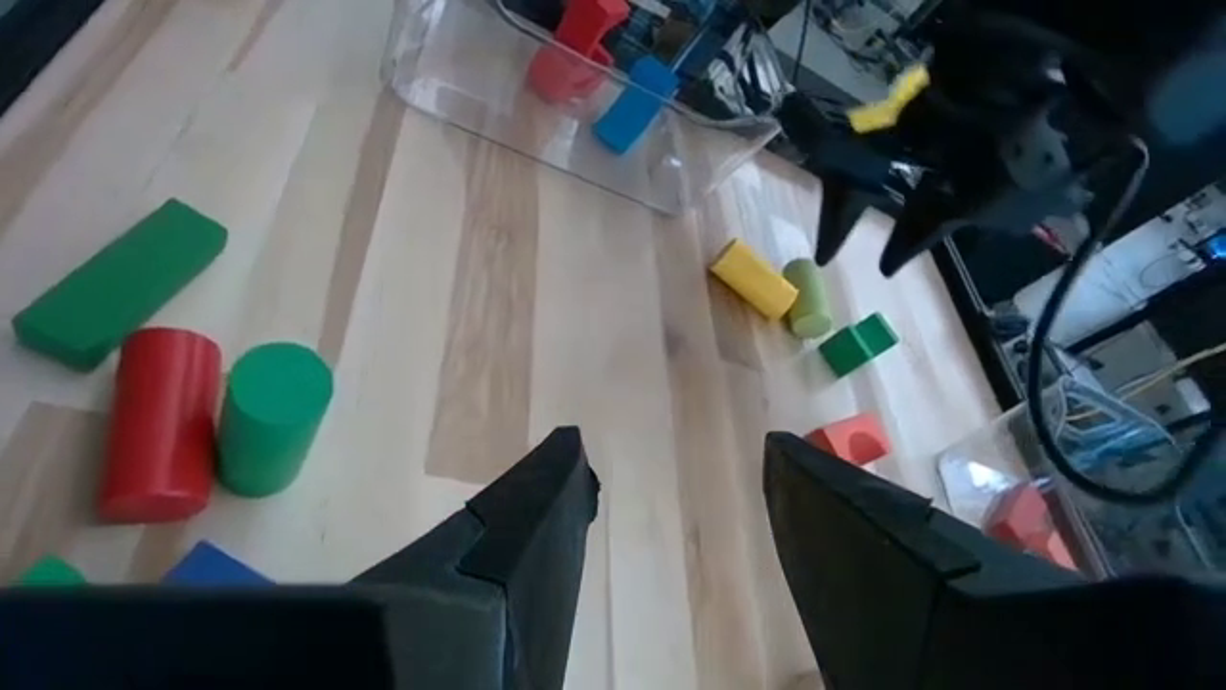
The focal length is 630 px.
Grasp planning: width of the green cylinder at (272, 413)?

0.028 m wide.

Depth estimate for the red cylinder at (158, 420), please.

0.195 m, roughly.

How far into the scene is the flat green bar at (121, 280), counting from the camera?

The flat green bar at (121, 280) sits about 0.223 m away.

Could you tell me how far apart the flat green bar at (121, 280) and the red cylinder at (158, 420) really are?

Close to 0.064 m.

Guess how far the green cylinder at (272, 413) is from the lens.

Its depth is about 0.184 m.

